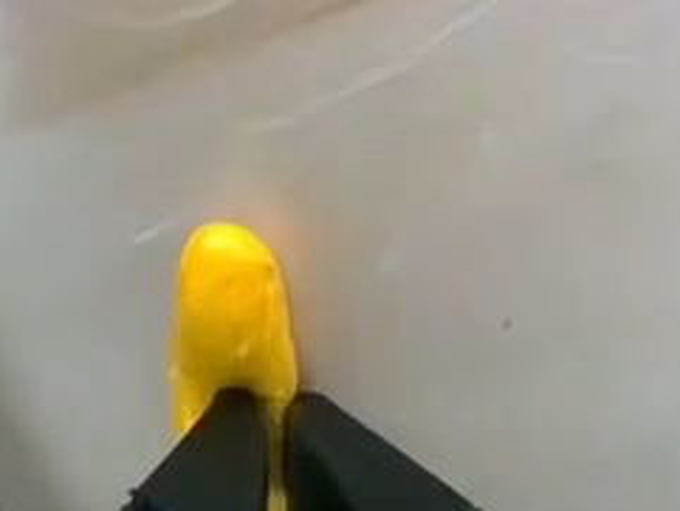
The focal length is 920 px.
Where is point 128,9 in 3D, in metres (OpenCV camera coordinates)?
(-0.027, -0.031, 0.112)

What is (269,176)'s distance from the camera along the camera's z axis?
122mm

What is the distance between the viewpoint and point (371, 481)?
8.1cm

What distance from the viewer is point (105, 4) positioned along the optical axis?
112 millimetres

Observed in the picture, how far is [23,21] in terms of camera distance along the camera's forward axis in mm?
113

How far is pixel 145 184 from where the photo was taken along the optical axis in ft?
0.406

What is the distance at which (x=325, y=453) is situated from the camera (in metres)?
0.086

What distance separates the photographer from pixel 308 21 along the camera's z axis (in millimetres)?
112

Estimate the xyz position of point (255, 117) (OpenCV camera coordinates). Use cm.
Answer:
(-1.1, -1.8, 11.8)

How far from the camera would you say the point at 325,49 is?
11.4cm

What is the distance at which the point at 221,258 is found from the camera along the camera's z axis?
122mm

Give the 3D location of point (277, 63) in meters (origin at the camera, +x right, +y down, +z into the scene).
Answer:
(-0.008, -0.024, 0.115)
